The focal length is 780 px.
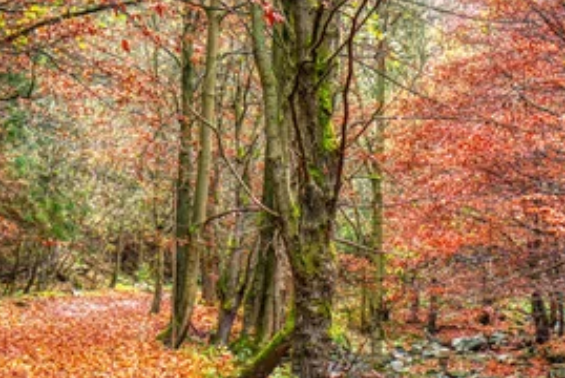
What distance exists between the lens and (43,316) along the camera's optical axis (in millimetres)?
23652

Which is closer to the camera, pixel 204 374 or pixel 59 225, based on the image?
pixel 204 374

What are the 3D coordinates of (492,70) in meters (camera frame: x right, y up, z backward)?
(4.44, 2.48, -16.65)

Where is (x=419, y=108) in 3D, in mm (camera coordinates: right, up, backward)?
(3045, 1776, -17522)

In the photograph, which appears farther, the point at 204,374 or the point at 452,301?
the point at 452,301

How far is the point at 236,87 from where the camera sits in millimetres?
22494

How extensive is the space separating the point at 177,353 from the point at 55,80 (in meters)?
8.66

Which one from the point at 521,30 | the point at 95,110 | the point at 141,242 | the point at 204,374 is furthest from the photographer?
the point at 141,242

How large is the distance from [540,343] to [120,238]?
2174 cm

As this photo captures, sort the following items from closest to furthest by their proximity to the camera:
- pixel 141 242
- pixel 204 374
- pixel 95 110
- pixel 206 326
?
1. pixel 204 374
2. pixel 206 326
3. pixel 95 110
4. pixel 141 242

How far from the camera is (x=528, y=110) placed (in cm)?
1549

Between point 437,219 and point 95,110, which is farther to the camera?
point 95,110

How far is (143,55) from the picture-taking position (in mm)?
29938

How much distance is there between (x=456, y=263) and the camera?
18.9 meters

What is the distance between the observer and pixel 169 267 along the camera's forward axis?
137 ft

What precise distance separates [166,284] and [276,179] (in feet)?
103

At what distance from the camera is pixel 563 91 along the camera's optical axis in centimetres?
1581

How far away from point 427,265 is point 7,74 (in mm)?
14247

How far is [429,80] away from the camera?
21.5 meters

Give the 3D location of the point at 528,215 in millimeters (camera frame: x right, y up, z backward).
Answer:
(5092, -550, -16034)

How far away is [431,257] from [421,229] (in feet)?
5.44

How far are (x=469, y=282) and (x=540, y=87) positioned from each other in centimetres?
469

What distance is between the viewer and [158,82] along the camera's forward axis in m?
17.9
